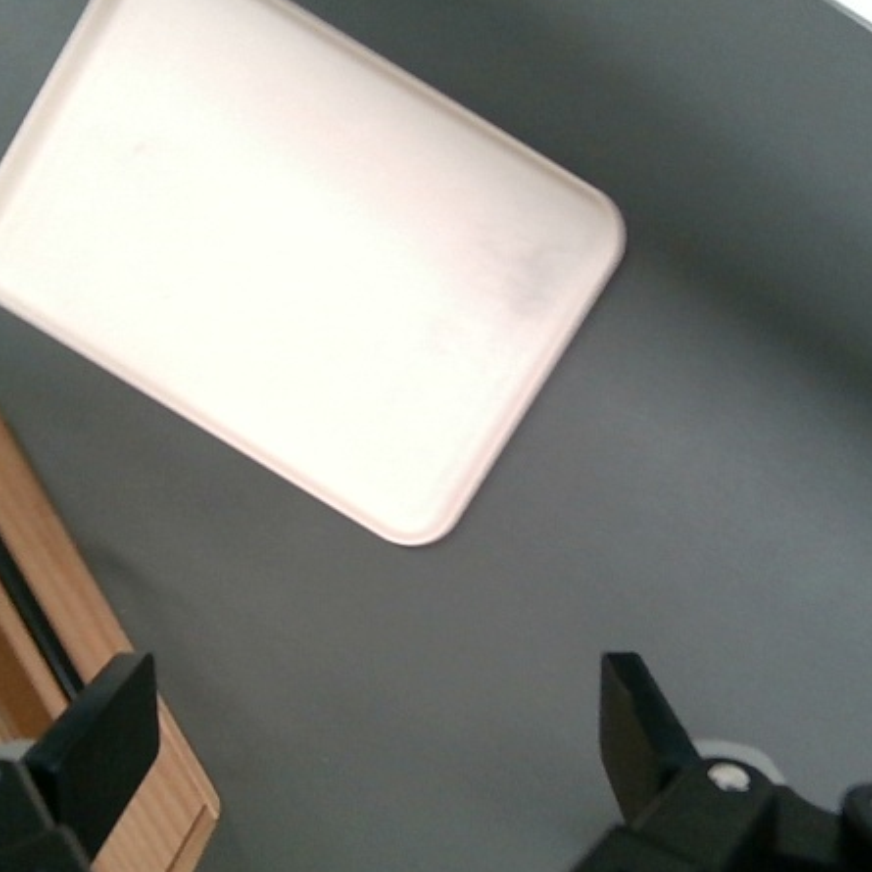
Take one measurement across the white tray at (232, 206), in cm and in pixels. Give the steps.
Real size: about 38.7 cm
Edges: (41, 90), (535, 390)
Size in pixels = sqrt((535 - 41)^2 + (390 - 90)^2) = 578 px
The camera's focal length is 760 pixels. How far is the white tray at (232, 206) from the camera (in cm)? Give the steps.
Distance from the camera = focal length * real size / size in pixels = 760 * 38.7 / 578 = 50.9 cm
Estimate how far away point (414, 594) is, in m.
0.519
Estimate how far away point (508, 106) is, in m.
0.495
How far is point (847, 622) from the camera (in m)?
0.513
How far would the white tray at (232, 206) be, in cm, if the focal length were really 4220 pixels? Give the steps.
Distance from the camera = focal length * real size / size in pixels = 4220 * 38.7 / 578 = 282.6 cm
